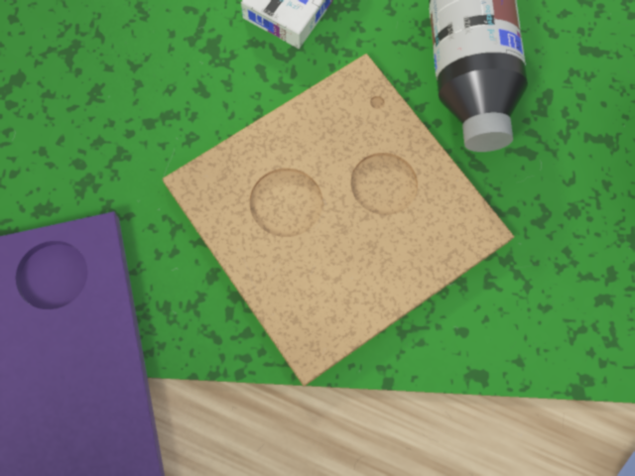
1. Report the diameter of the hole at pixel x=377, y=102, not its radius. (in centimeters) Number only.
1.0
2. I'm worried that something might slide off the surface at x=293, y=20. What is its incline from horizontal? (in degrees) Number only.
0
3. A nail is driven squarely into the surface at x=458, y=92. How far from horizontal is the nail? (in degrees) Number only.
28
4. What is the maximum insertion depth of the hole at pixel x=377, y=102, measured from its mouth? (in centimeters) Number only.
0.3
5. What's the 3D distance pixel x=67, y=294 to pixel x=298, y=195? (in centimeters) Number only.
15.6
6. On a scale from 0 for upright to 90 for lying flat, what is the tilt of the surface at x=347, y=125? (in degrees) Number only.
90
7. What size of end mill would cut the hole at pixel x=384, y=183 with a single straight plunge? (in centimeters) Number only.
4.4
